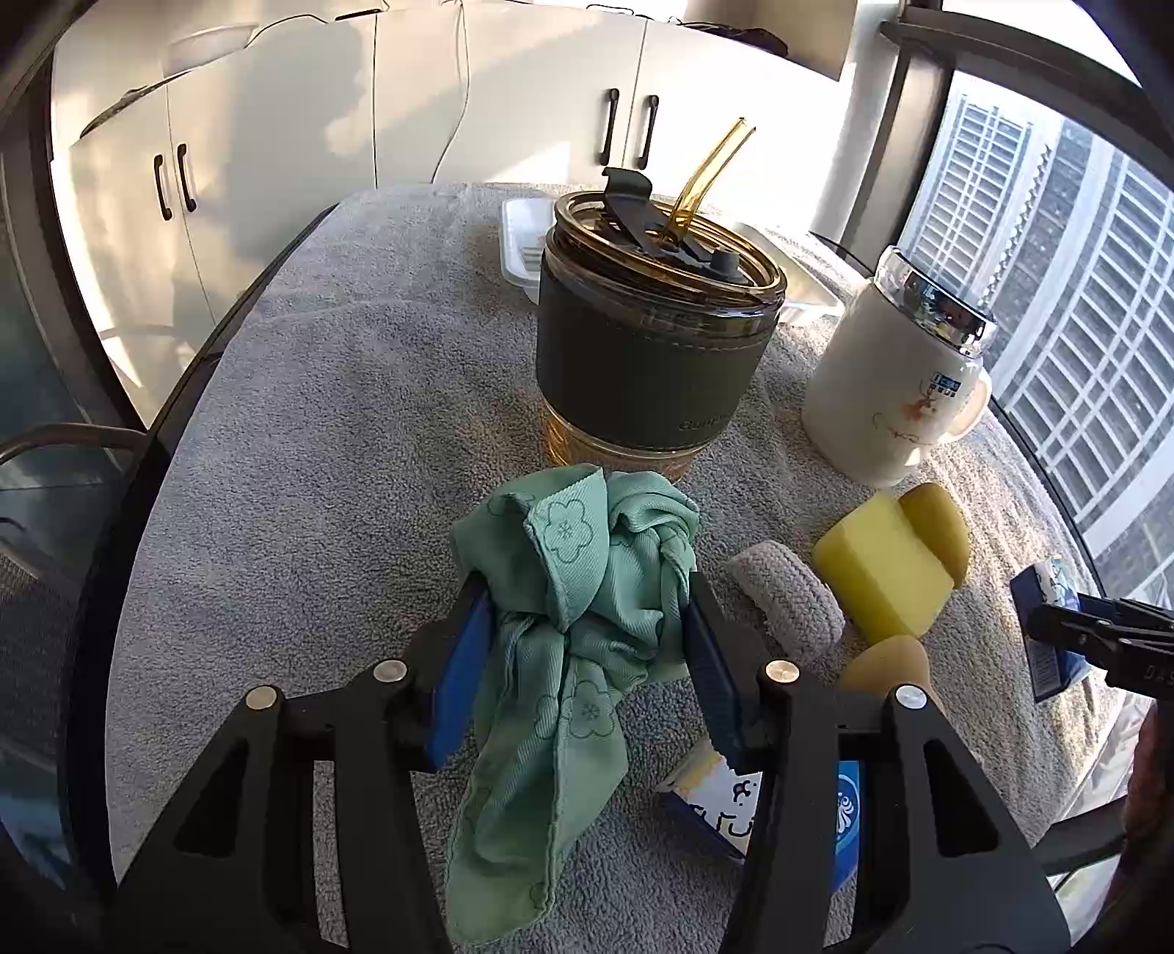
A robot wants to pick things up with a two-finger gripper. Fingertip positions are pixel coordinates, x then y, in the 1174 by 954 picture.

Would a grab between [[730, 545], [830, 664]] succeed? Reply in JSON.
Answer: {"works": true}

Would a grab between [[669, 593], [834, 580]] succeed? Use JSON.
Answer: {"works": false, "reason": "blocked"}

